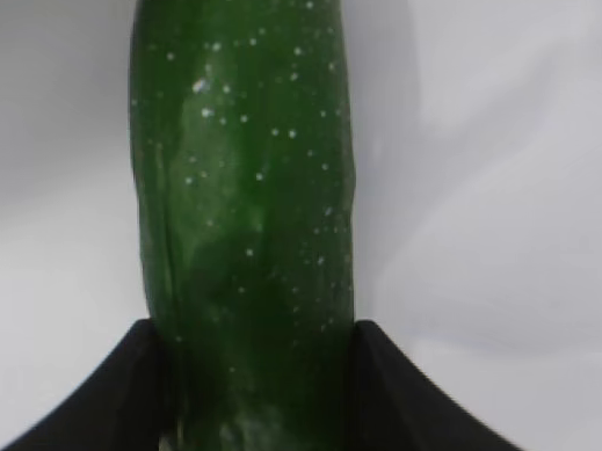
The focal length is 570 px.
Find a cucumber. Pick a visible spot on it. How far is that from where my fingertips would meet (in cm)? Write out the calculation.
Where the fingertips would meet: at (253, 358), depth ≈ 12.1 cm
Cucumber: at (241, 132), depth ≈ 9.4 cm
Forward = object depth - fingertip depth = 9.4 - 12.1 = -2.7 cm
Right of the fingertips ≈ -0.2 cm
Down from the fingertips ≈ -4.3 cm
Straight-line distance = √(forward² + right² + down²) = √((-2.7)² + (-0.2)² + (-4.3)²) = 5.1 cm
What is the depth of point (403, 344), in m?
0.15
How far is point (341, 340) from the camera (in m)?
0.11
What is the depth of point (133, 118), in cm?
10.2
